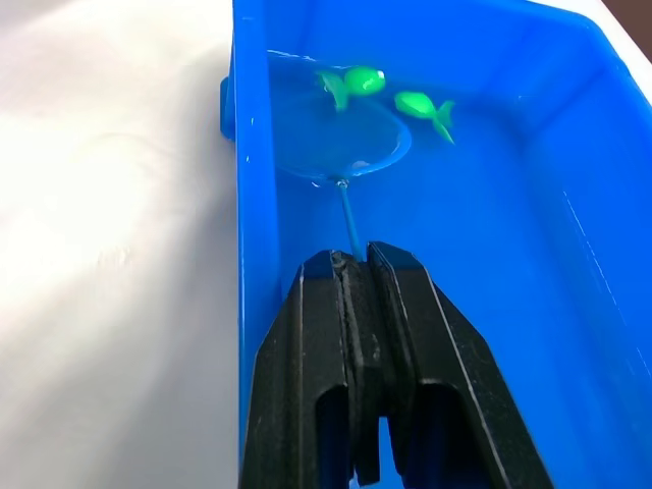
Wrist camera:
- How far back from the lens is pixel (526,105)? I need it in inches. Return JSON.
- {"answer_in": 9.4}
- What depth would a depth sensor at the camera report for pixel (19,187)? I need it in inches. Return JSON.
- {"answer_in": 6.4}
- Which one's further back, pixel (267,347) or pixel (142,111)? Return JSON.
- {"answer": "pixel (142,111)"}
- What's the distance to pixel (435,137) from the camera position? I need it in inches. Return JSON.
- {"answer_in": 8.8}
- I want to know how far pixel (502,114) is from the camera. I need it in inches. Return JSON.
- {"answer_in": 9.7}
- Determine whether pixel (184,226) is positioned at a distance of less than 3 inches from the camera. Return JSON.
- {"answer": false}
